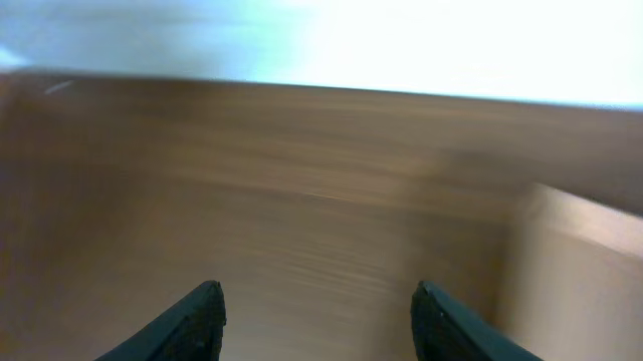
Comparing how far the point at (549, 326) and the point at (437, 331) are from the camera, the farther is the point at (549, 326).
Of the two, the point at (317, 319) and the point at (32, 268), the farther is the point at (32, 268).
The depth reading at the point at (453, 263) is 35.0 centimeters.
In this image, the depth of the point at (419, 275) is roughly 35.4 centimeters.
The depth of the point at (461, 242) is 35.5 centimeters.
